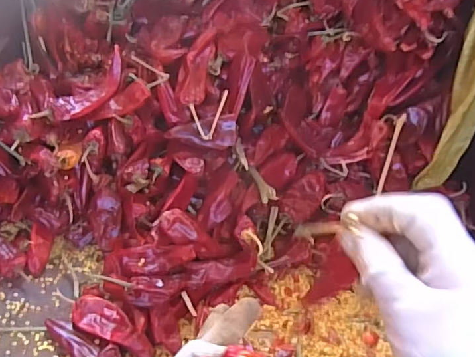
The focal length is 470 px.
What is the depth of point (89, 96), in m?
0.463
